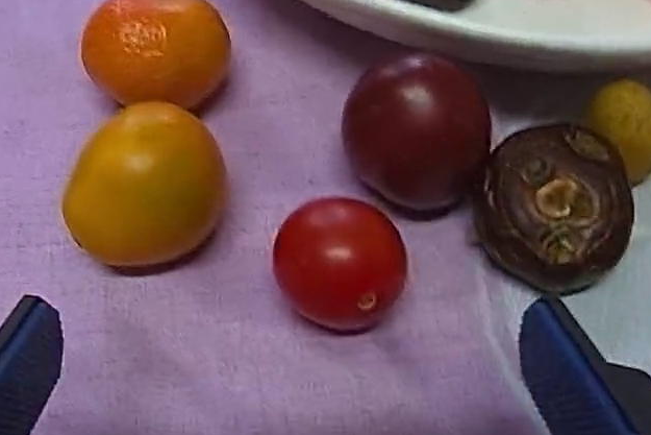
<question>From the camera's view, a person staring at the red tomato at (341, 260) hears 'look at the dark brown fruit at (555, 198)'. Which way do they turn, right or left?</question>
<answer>Right</answer>
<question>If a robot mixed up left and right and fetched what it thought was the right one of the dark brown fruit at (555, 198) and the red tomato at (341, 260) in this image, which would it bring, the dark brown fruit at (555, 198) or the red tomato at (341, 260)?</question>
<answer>The red tomato</answer>
